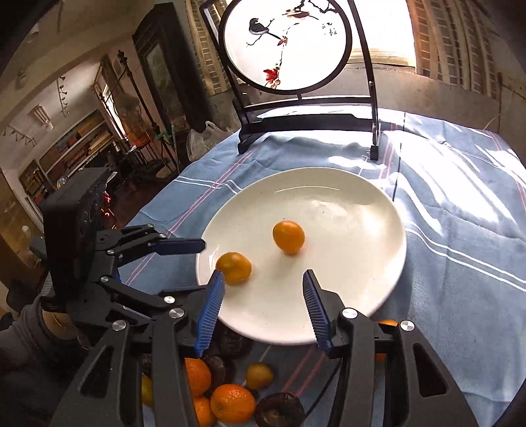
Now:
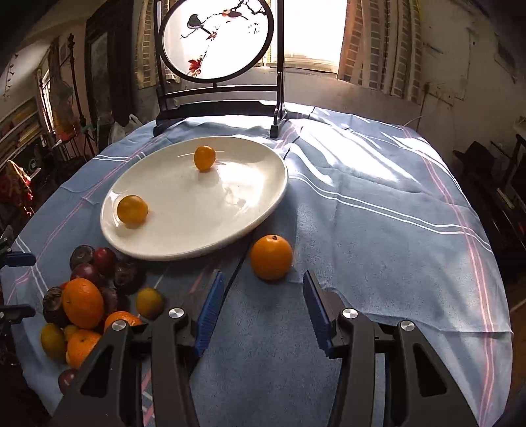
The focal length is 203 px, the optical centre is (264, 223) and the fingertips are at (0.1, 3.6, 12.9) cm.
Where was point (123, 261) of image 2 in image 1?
[230, 332]
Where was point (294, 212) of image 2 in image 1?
[407, 281]
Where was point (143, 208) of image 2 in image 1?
[246, 267]
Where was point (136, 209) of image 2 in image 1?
[239, 269]
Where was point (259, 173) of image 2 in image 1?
[371, 223]
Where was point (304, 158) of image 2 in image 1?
[413, 195]
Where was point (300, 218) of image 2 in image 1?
[414, 292]
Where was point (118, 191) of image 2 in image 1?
[213, 237]
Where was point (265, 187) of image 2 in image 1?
[380, 246]
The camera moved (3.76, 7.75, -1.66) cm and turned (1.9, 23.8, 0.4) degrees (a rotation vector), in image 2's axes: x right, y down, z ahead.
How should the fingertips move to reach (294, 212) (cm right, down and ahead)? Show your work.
In image 1: (407, 281)
Lens distortion: too large to triangulate
Depth ≈ 22.2 cm
Right of the camera = (x − centre x) × depth ÷ focal length = (294 − 264) × 22.2 ÷ 203 = 3.3 cm
Down from the camera = (y − centre y) × depth ÷ focal length = (212 − 223) × 22.2 ÷ 203 = -1.2 cm
From the fingertips = (right, down, depth) − fingertips = (3.3, -1.2, 22.2) − (0.1, 3.6, 12.9) = (3.2, -4.8, 9.3) cm
Would the fingertips close on that exact spot? no
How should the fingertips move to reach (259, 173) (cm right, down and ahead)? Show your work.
In image 1: (371, 223)
Lens distortion: large, but it has little effect on this depth
Without the rotation = (371, 223) rotated by (-1.9, -23.8, -0.4) degrees = (278, 229)
Disparity in y = 229 − 173 = 56 px
Pixels from centre = 229 − 223 = 6 px
Depth = (focal length × move down − pixels from centre × move ahead) ÷ disparity = (203 × 7.75 − 6 × (-1.66)) ÷ 56 = (1573.25 − (-9.96)) ÷ 56 = 1583.21 ÷ 56 = 28.3 cm
Right of the camera ≈ -0.7 cm
Down from the camera ≈ -7.1 cm
From the fingertips = (right, down, depth) − fingertips = (-0.7, -7.1, 28.3) − (0.1, 3.6, 12.9) = (-0.8, -10.7, 15.4) cm
Would the fingertips close on that exact spot? no
